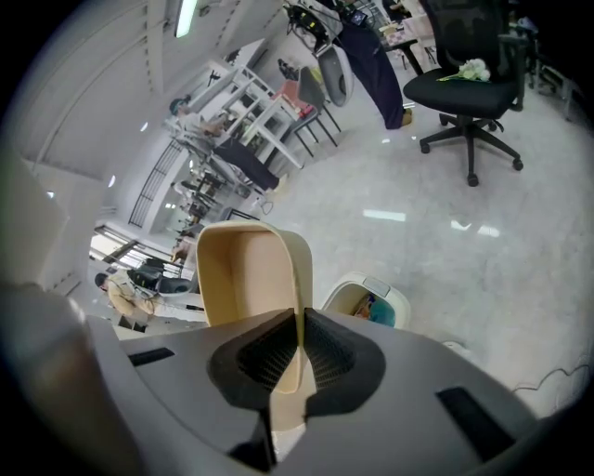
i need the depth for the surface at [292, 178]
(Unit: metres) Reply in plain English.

The photo places the surface at [292, 178] at a depth of 1.61 m.

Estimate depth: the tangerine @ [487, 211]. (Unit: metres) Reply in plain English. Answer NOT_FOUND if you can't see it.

NOT_FOUND

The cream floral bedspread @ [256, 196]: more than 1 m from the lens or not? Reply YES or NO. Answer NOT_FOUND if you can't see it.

NOT_FOUND

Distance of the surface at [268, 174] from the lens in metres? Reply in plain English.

The range from the camera to the surface at [268, 174] is 1.63 m.

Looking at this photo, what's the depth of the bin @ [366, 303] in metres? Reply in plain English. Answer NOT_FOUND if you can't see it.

The bin @ [366, 303] sits 0.52 m from the camera.

